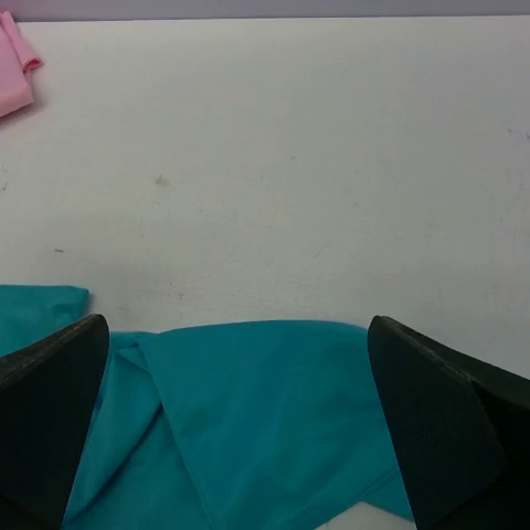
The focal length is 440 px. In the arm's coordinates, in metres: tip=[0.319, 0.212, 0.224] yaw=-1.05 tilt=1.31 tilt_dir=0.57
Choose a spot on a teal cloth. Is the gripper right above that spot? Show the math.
Teal cloth: at (256, 420)
Spot straight below the gripper: (284, 397)
Gap right in the picture ≈ -0.021 m
Gap up in the picture ≈ -0.015 m
Picture right, in the arm's axes = (cos(yaw), sin(yaw)) = (cos(-1.05), sin(-1.05)) = (0.498, -0.867)
Picture up, in the arm's axes = (-sin(yaw), cos(yaw)) = (0.867, 0.498)
Move = gap right · picture right + gap up · picture up = -0.021 · (0.498, -0.867) + (-0.015) · (0.867, 0.498) = (-0.023, 0.011) m
Target = tip + move = (0.319, 0.212) + (-0.023, 0.011) = (0.296, 0.223) m
Distance to move = √((-0.023)² + 0.011²) = 0.025 m
Lined up (within 0.02 m)? 0.025 ≥ 0.02, so no
